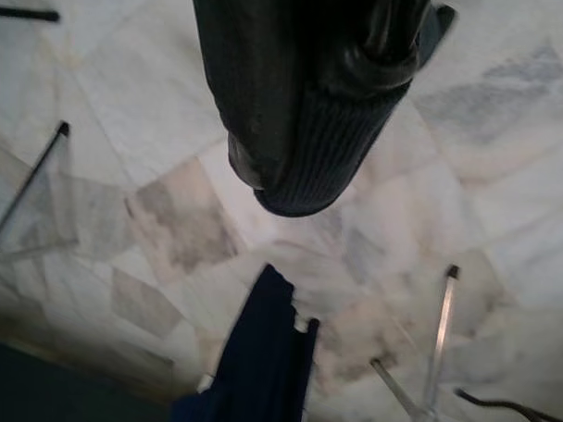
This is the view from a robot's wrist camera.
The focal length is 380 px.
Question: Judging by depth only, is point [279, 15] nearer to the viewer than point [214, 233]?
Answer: yes

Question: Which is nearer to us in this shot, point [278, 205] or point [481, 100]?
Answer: point [278, 205]

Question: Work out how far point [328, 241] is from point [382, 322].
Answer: approx. 227 millimeters

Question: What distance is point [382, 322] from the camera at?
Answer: approx. 876 millimeters

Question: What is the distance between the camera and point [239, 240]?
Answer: approx. 857 millimeters

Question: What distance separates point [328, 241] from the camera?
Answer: approx. 907 millimeters

